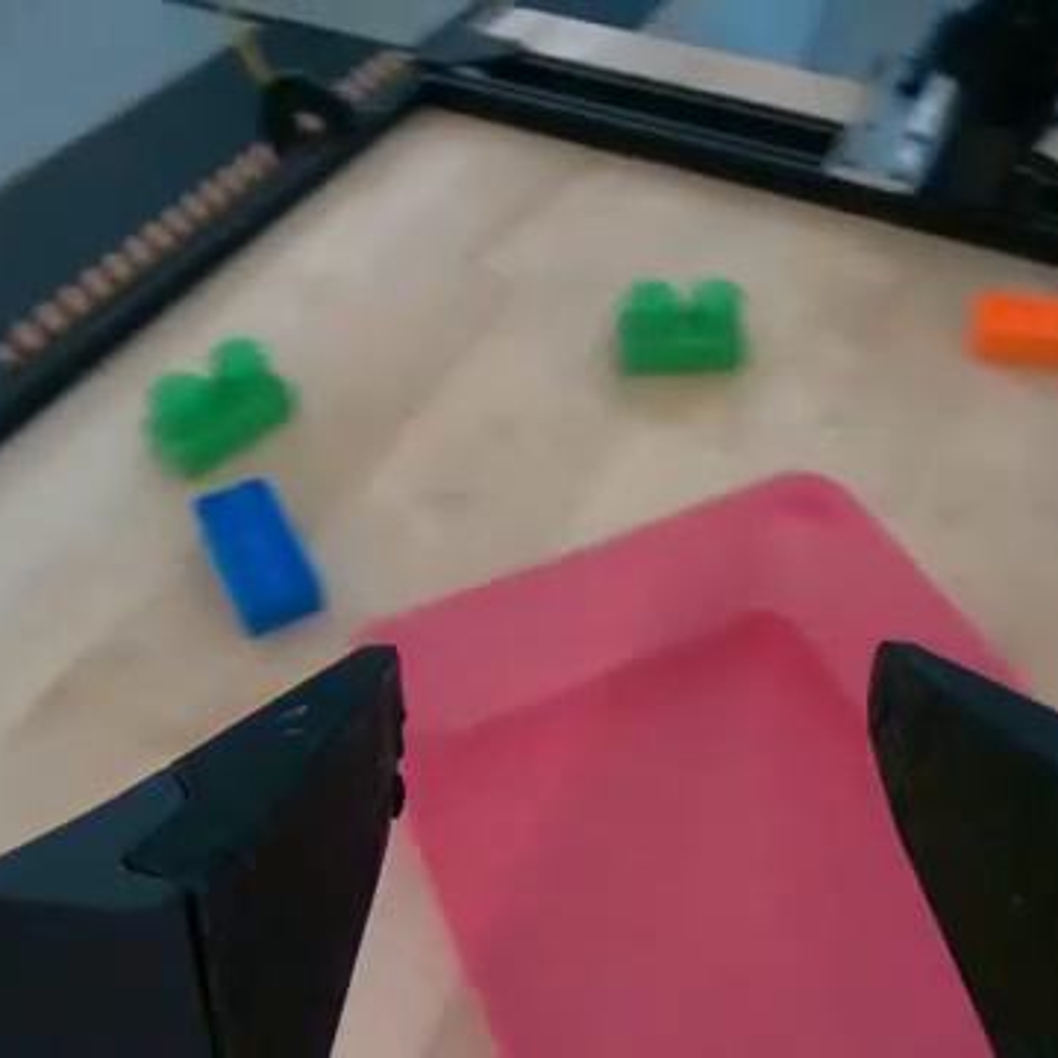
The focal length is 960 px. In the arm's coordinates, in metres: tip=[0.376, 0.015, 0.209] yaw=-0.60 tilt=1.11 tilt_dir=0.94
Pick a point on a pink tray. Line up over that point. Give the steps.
Pink tray: at (686, 906)
Going straight down, the gripper lands: below the image
Gap right in the image ≈ 0.044 m
Gap up in the image ≈ 0.063 m
Image right, in the arm's axes = (cos(yaw), sin(yaw)) = (cos(-0.60), sin(-0.60)) = (0.825, -0.565)
Image up, in the arm's axes = (-sin(yaw), cos(yaw)) = (0.565, 0.825)
Move = gap right × image right + gap up × image up = 0.044 × (0.825, -0.565) + 0.063 × (0.565, 0.825) = (0.072, 0.027) m
Goal = tip + move = (0.376, 0.015) + (0.072, 0.027) = (0.448, 0.042) m
Length of the move = √(0.072² + 0.027²) = 0.077 m
Lined up already (within 0.02 m)? 0.077 ≥ 0.02, so no
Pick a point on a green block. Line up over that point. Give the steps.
Green block: at (216, 409)
Going straight down, the gripper lands: below the image
Gap right in the image ≈ -0.147 m
Gap up in the image ≈ 0.268 m
Image right, in the arm's axes = (cos(yaw), sin(yaw)) = (cos(-0.60), sin(-0.60)) = (0.825, -0.565)
Image up, in the arm's axes = (-sin(yaw), cos(yaw)) = (0.565, 0.825)
Move = gap right × image right + gap up × image up = -0.147 × (0.825, -0.565) + 0.268 × (0.565, 0.825) = (0.030, 0.304) m
Goal = tip + move = (0.376, 0.015) + (0.030, 0.304) = (0.406, 0.319) m
Length of the move = √(0.030² + 0.304²) = 0.305 m
Lined up already (within 0.02 m)? 0.305 ≥ 0.02, so no
